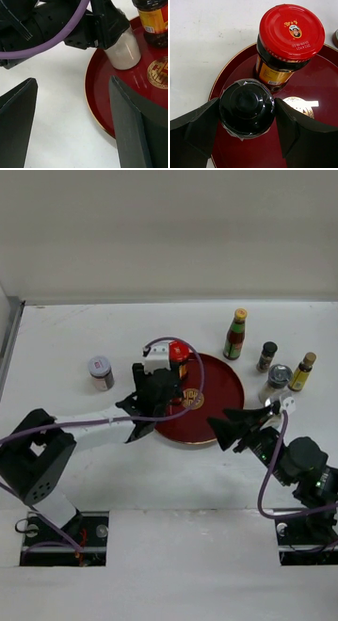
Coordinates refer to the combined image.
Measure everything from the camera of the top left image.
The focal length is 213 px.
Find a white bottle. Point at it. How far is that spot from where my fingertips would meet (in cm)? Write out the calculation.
Where the fingertips would meet: at (72, 81), depth ~ 14.9 cm
White bottle: at (125, 50), depth ~ 38.3 cm
Forward = object depth - fingertip depth = 38.3 - 14.9 = 23.4 cm
Right of the fingertips ~ 8.7 cm
Down from the fingertips ~ -2.5 cm
Total distance = sqrt(forward**2 + right**2 + down**2) = sqrt(23.4**2 + 8.7**2 + (-2.5)**2) = 25.1 cm
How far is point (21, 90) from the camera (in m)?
0.114
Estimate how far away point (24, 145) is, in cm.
11.7
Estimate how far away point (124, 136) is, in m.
0.100
